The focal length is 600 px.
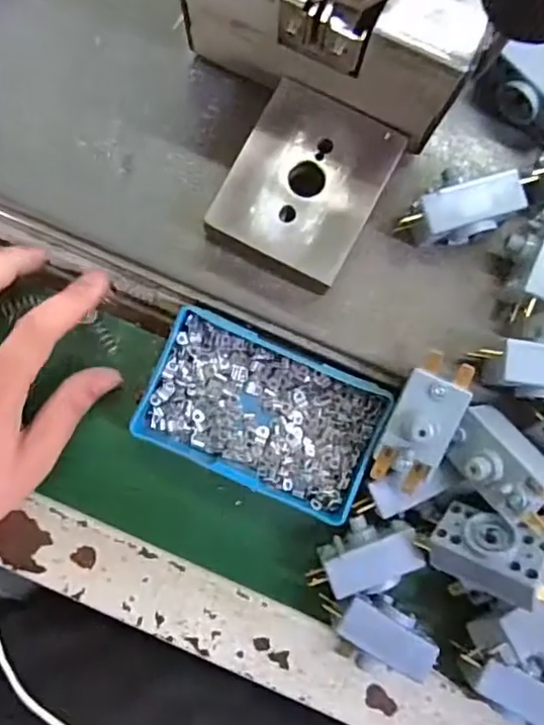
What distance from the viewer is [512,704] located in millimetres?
293

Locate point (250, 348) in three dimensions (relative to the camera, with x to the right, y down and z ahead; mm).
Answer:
(-11, -8, 311)

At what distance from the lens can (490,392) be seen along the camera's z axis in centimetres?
28.9

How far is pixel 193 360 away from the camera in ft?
1.02

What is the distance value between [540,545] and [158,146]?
10.20 inches

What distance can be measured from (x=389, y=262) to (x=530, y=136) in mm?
97

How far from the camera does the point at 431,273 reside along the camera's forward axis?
0.957 feet

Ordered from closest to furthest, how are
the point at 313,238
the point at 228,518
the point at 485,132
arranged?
the point at 313,238
the point at 485,132
the point at 228,518

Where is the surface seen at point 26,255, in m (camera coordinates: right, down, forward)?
(-0.124, -0.054, 0.295)

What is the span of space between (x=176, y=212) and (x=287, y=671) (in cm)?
23.9

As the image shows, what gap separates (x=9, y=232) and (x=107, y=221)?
6.6 cm

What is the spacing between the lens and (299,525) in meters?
0.32

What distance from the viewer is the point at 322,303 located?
0.29 metres

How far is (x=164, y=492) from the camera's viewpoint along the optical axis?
33.8 centimetres

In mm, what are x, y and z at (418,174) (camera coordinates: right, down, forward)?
(75, -96, 300)

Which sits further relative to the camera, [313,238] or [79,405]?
[79,405]

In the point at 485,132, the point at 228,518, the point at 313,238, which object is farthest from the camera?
the point at 228,518

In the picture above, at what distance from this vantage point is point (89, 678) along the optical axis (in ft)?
0.96

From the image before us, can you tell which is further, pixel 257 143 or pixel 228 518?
pixel 228 518

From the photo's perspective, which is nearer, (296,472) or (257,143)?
(257,143)

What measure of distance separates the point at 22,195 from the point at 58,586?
7.92 inches

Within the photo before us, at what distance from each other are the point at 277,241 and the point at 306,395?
8.5 centimetres

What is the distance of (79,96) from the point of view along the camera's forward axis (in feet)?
0.97
